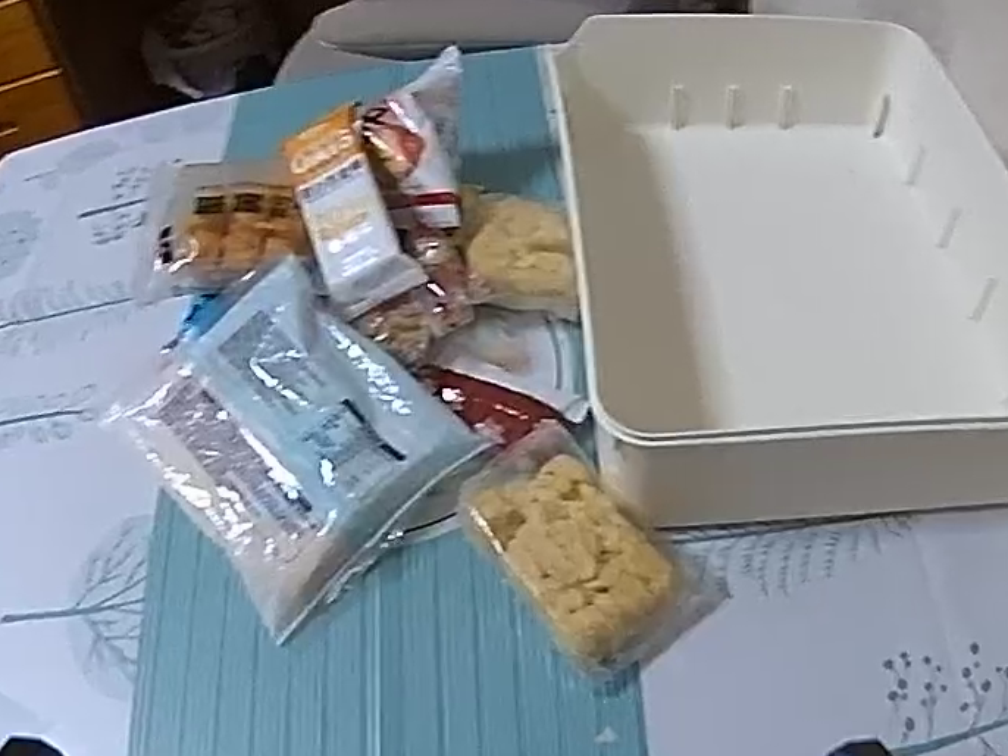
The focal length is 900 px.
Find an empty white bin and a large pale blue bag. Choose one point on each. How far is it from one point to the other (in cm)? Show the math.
Empty white bin: pixel (854, 461), depth ≈ 34.2 cm
Large pale blue bag: pixel (296, 431), depth ≈ 41.1 cm
Gap in the image plane ≈ 23.7 cm
Depth gap = 41.1 − 34.2 = 6.9 cm
Total distance = √(gap in the image plane² + depth gap²) = √(23.7² + 6.9²) = 24.7 cm
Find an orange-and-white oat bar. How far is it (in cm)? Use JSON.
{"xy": [347, 211], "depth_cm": 45.6}
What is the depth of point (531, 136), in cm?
56.4
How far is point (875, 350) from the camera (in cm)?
44.2
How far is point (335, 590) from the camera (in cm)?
40.6
